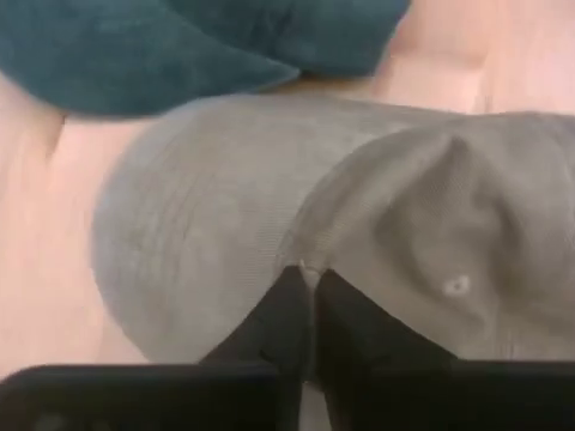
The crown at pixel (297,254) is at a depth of 120 mm.
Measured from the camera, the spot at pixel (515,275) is 125 mm away.
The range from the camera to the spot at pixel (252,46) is 179 mm.
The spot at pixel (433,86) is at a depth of 185 mm.
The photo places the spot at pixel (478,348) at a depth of 129 mm.
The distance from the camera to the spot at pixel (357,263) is 120 mm.
